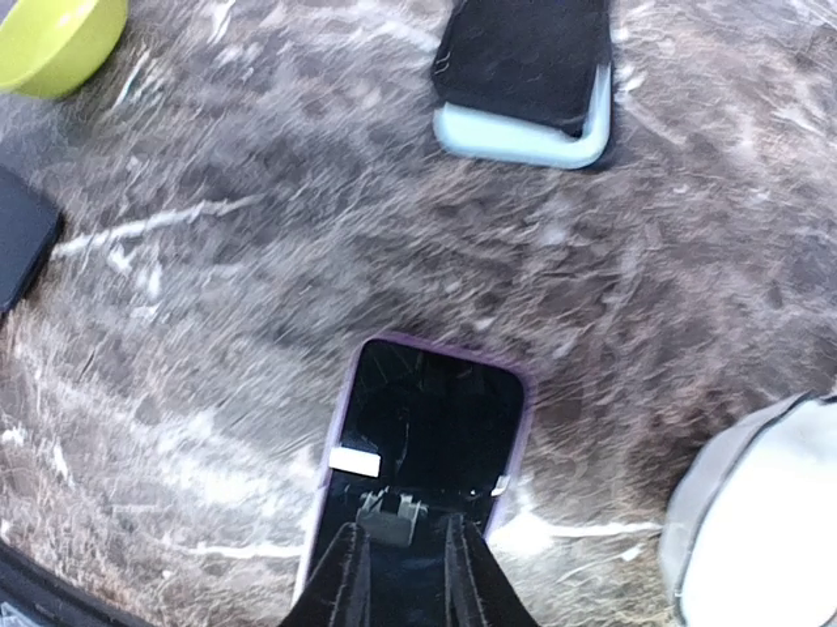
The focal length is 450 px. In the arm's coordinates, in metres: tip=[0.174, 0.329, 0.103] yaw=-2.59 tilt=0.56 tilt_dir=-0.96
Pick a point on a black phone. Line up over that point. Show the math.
Black phone: at (432, 418)
Going straight down, the gripper lands at: (416, 468)
Offset right in the picture ~ 0.007 m
Offset up in the picture ~ 0.021 m
Picture right, in the arm's axes = (cos(yaw), sin(yaw)) = (cos(-2.59), sin(-2.59)) = (-0.852, -0.524)
Picture up, in the arm's axes = (-sin(yaw), cos(yaw)) = (0.524, -0.852)
Move = offset right * picture right + offset up * picture up = 0.007 * (-0.852, -0.524) + 0.021 * (0.524, -0.852) = (0.005, -0.022) m
Target = tip + move = (0.174, 0.329) + (0.005, -0.022) = (0.179, 0.307) m
Length of the move = sqrt(0.005**2 + (-0.022)**2) = 0.023 m
Lined up before moving (within 0.02 m)? 0.023 >= 0.02, so no
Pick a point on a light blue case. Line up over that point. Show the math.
Light blue case: at (466, 131)
Going straight down, the gripper lands at: (416, 468)
Offset right in the picture ~ 0.023 m
Offset up in the picture ~ 0.143 m
Picture right, in the arm's axes = (cos(yaw), sin(yaw)) = (cos(-2.59), sin(-2.59)) = (-0.852, -0.524)
Picture up, in the arm's axes = (-sin(yaw), cos(yaw)) = (0.524, -0.852)
Move = offset right * picture right + offset up * picture up = 0.023 * (-0.852, -0.524) + 0.143 * (0.524, -0.852) = (0.055, -0.134) m
Target = tip + move = (0.174, 0.329) + (0.055, -0.134) = (0.229, 0.195) m
Length of the move = sqrt(0.055**2 + (-0.134)**2) = 0.145 m
Lined up before moving (within 0.02 m)? 0.145 >= 0.02, so no
